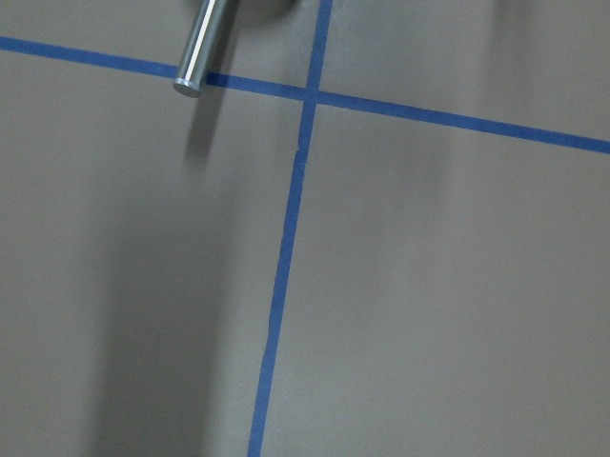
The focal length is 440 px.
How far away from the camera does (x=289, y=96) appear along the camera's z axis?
0.342 m

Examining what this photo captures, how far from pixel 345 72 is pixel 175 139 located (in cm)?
14.1

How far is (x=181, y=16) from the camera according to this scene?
0.340m

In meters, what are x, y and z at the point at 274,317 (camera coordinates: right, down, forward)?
(-0.024, 0.070, 0.338)

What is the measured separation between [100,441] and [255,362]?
0.130 meters

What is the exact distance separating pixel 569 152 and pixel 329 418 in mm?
282

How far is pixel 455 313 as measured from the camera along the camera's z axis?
1.127 ft

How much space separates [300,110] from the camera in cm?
34.2

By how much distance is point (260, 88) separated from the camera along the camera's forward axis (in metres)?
0.341

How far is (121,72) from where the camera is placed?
0.337m

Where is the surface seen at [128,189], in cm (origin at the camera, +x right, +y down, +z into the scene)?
(-13.6, -2.8, 33.6)

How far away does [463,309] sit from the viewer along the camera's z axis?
13.54 inches

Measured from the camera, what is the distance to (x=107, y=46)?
33.7 centimetres

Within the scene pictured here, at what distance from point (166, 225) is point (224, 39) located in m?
0.150

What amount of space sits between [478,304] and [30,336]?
0.344 metres

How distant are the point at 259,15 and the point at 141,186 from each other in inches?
6.32

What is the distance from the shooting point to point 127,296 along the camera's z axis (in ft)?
1.097

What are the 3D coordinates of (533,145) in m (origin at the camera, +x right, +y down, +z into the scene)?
(0.180, -0.065, 0.349)
